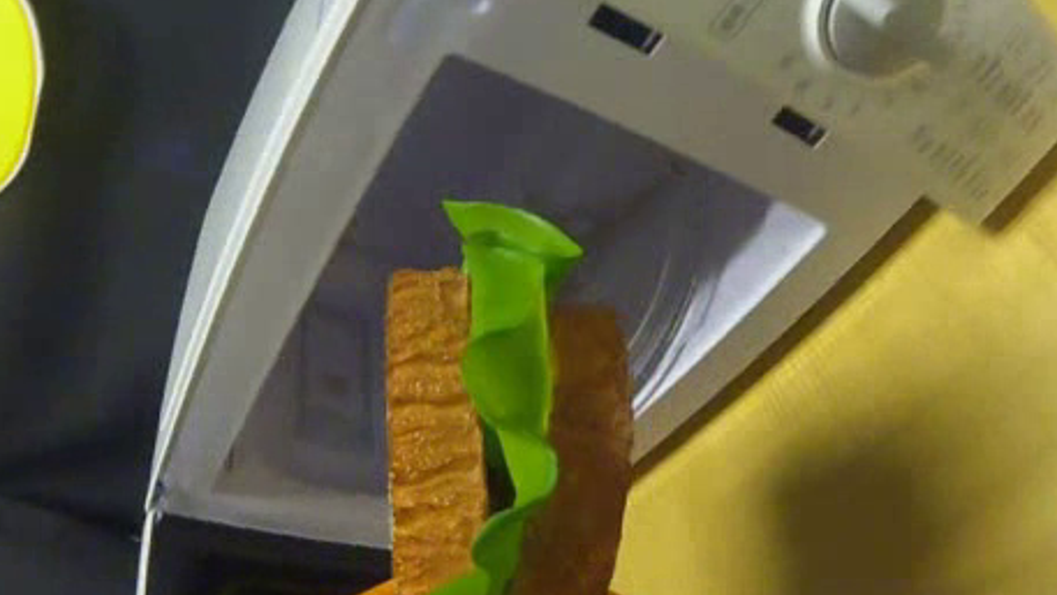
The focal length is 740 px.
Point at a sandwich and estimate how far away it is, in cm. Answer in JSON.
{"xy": [503, 360], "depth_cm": 10.6}
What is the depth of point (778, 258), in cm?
30.3
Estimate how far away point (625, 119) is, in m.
0.221
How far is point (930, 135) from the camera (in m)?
0.200
